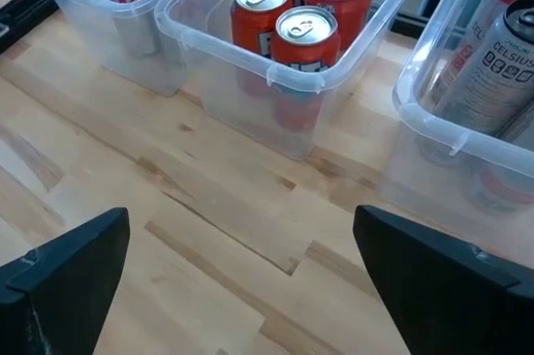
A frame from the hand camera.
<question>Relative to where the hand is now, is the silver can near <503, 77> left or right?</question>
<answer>right</answer>
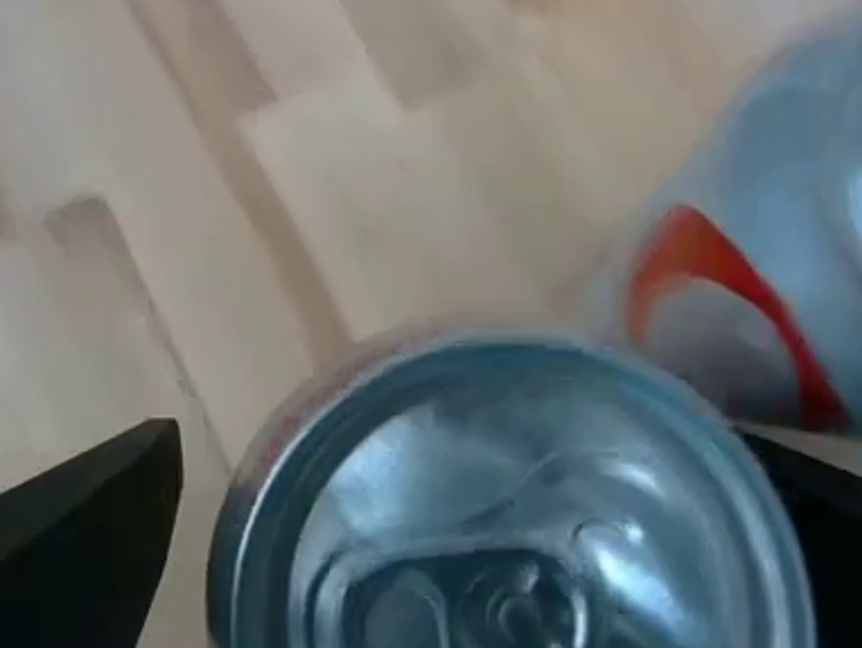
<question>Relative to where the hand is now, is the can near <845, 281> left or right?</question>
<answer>right</answer>
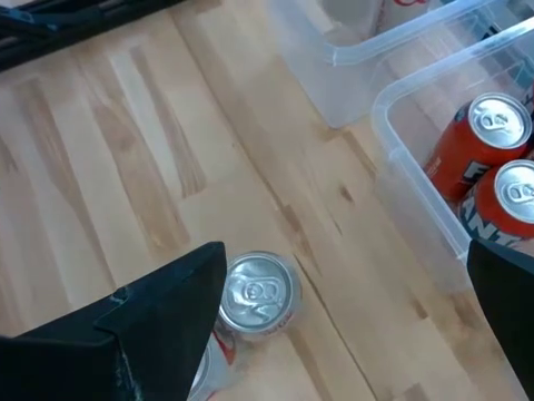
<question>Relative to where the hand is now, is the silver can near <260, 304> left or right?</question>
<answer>left</answer>
